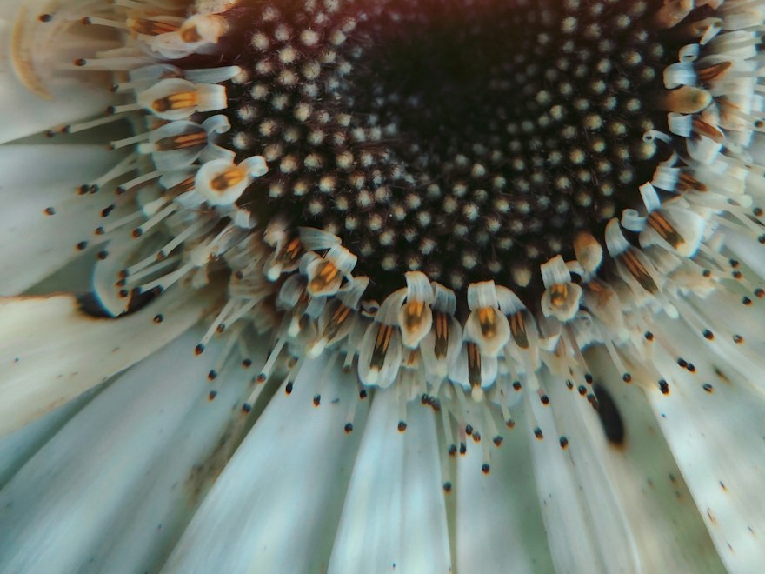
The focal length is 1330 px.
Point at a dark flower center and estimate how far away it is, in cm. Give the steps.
Location: (447, 76)
Opposite edges: (221, 44), (655, 103)
Apparent size = √((655 − 221)² + (103 − 44)²) = 438 px
Actual size ≈ 2.0 cm
Depth = focal length × actual size / apparent size = 1330 × 2.0 / 438 = 6.1 cm
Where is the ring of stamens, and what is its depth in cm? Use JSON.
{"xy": [433, 58], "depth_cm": 6.0}
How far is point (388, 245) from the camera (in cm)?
6.2
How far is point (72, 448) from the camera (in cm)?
6.2
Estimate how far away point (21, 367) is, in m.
0.058
